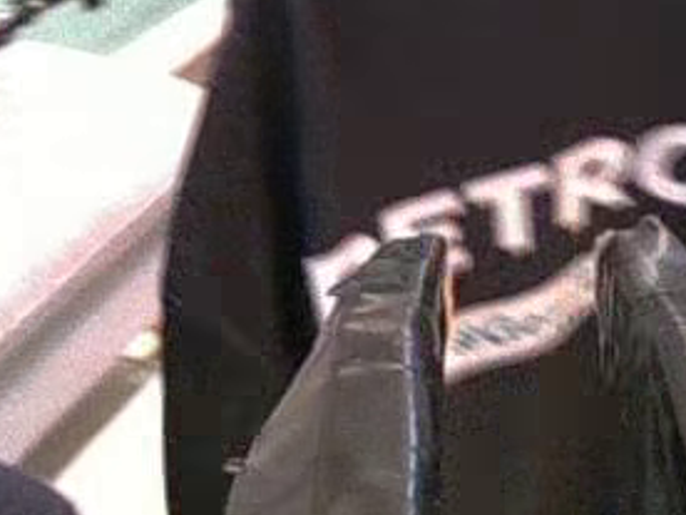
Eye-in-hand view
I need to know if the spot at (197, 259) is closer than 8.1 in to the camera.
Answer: No.
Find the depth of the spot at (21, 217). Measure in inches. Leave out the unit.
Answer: 35.7
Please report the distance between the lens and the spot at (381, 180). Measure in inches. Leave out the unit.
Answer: 13.6
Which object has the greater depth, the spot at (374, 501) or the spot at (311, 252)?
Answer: spot at (311, 252)
